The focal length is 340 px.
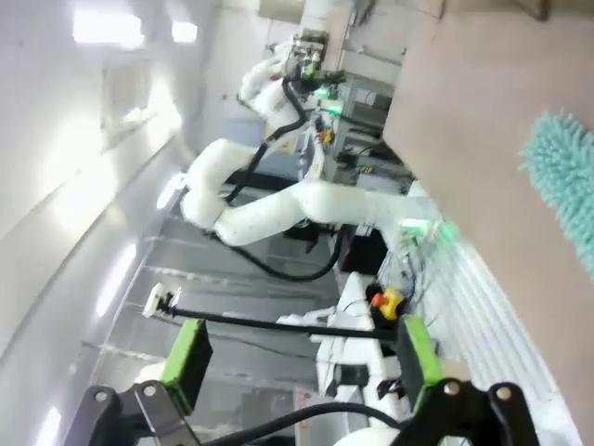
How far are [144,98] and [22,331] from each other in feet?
9.065

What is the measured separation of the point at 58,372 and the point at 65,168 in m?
1.704

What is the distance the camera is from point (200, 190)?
926mm

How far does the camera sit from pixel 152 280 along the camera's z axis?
3.821 metres

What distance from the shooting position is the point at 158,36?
3.249 m

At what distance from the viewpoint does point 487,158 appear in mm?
523

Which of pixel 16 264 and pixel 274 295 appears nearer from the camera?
pixel 16 264

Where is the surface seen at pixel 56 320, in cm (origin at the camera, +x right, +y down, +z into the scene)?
(-199.0, 74.2, 220.1)

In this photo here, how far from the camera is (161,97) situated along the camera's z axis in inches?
154.57

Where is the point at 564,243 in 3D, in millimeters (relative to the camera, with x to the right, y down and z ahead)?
(348, 18, 337)

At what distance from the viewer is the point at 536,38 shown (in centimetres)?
37.9

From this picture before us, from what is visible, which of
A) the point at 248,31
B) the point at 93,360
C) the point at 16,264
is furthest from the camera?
the point at 248,31

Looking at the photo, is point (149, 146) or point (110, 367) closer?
point (110, 367)

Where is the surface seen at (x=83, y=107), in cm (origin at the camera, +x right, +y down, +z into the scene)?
(-170.9, -98.2, 217.6)

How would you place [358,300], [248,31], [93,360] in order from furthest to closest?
[248,31] > [93,360] > [358,300]

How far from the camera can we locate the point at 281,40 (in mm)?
5614

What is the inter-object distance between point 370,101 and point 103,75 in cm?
230.4

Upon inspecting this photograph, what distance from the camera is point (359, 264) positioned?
257.0 centimetres

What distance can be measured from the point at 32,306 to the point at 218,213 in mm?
2012

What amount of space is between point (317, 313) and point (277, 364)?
2513 mm

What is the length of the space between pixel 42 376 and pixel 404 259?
8.963 feet

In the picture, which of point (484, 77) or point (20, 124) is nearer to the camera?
point (484, 77)

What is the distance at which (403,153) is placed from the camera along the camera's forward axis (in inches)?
35.16
